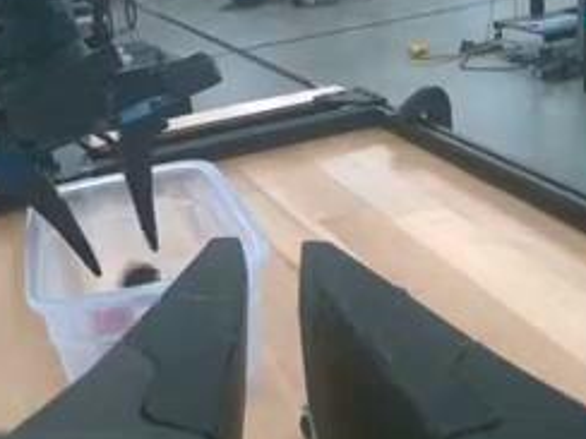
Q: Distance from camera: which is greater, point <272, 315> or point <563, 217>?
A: point <563, 217>
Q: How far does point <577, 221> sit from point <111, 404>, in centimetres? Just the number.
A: 54.4
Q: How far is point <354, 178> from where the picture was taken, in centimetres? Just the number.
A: 69.9
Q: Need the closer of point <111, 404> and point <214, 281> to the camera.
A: point <111, 404>
